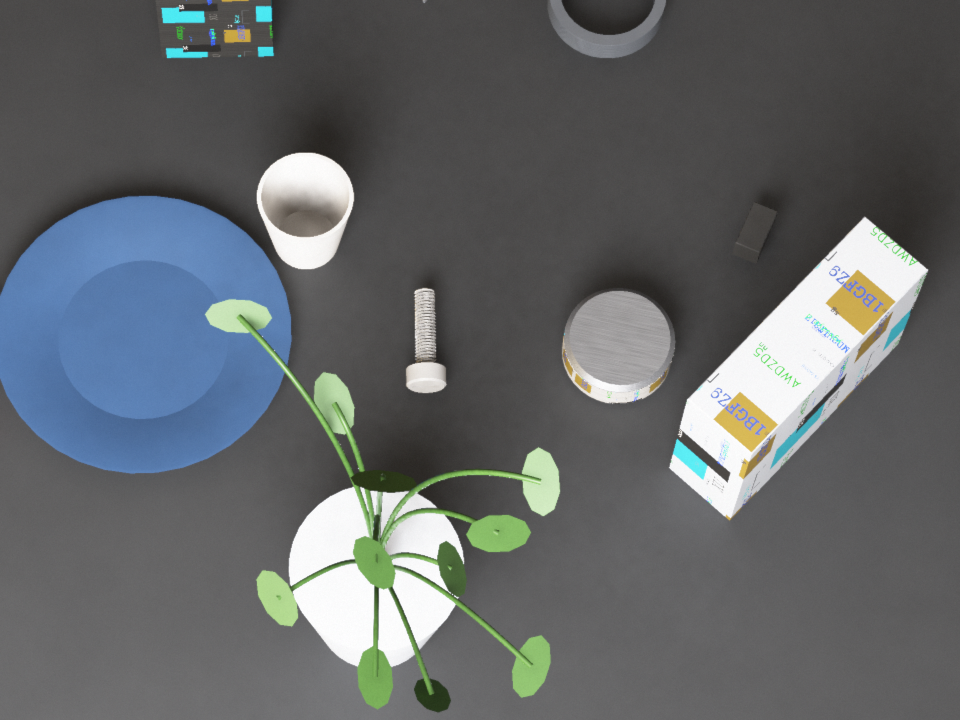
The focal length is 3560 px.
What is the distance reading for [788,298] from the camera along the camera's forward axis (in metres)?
2.595

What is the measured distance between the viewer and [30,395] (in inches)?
106.16

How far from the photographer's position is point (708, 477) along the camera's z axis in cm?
265.8

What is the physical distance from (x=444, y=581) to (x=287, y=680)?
0.753ft

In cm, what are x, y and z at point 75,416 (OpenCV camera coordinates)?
(-30.6, 4.3, 269.6)

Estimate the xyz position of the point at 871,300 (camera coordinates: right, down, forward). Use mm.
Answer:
(285, -43, 2596)

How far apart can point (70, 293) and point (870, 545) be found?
64.1 cm

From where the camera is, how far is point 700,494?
2701mm

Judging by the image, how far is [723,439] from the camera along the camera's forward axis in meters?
2.572

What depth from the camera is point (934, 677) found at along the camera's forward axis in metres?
2.659

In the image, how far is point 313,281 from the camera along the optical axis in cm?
275.3

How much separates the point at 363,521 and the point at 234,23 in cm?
43.7

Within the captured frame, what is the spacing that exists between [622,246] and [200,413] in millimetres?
355

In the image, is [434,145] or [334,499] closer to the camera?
[334,499]

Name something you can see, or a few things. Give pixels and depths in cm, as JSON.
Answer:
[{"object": "plate", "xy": [140, 335], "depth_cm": 272.8}, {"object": "cup", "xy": [305, 208], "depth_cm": 276.7}]

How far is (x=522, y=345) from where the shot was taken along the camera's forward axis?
274.0 cm

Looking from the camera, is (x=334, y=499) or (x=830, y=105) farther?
(x=830, y=105)
